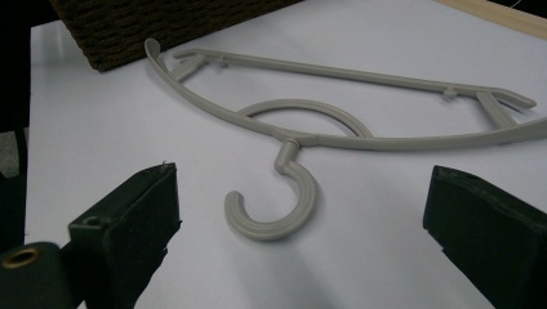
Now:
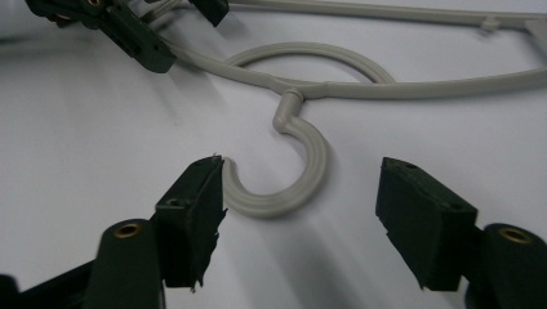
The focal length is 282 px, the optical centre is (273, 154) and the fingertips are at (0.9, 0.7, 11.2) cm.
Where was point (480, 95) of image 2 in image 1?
[441, 150]
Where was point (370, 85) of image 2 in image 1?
[354, 138]
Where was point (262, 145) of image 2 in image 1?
[265, 182]
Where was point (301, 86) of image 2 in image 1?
[298, 136]
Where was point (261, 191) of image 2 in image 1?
[262, 219]
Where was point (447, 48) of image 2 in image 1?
[416, 110]
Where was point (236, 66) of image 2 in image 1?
[246, 116]
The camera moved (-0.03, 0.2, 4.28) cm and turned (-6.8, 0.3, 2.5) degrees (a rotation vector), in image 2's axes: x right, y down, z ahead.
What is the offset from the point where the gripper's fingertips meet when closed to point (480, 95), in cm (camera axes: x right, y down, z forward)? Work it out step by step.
Match in image 1: (441, 150)
Lens distortion: small
With the camera's turn undone = (441, 150) rotated by (6.8, -0.3, -2.5) degrees = (440, 109)
Shift in x = 440 - 480 = -40 px
Pixels from centre = 440 - 273 = 167 px
Depth = (focal length × move right - pixels from centre × move ahead) / shift = (282 × (-0.03) - 167 × 4.28) / (-40) = (-8.46 - 714.76) / (-40) = -723.22 / (-40) = 18.1 cm
Right of the camera ≈ 13.5 cm
Down from the camera ≈ -3.8 cm
Offset = (right, down, depth) - fingertips = (13.5, -3.8, 18.1) - (0.9, 0.7, 11.2) = (12.6, -4.5, 6.9) cm
Between the fingers? no
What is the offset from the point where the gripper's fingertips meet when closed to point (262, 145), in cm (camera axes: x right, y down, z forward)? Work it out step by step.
Match in image 1: (265, 182)
Lens distortion: small
With the camera's turn undone = (265, 182) rotated by (6.8, -0.3, -2.5) degrees = (264, 149)
Shift in y = 149 - 145 = 4 px, too small to triangulate
Depth by eye ≈ 17.1 cm
Right of the camera = (x - centre x) × depth / focal length = (262 - 273) × 17.1 / 282 = -0.7 cm
Down from the camera = (y - centre y) × depth / focal length = (145 - 154) × 17.1 / 282 = -0.5 cm
Offset = (right, down, depth) - fingertips = (-0.7, -0.5, 17.1) - (0.9, 0.7, 11.2) = (-1.6, -1.2, 5.9) cm
Between the fingers? no
